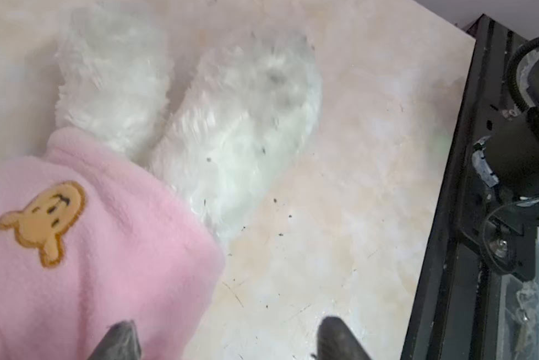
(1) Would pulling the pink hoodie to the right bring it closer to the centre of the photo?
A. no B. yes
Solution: B
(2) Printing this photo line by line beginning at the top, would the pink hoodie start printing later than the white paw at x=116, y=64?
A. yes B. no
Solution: A
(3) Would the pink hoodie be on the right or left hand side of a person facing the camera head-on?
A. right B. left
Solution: A
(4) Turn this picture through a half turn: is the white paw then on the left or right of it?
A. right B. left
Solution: A
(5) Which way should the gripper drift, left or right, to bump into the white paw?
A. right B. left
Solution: B
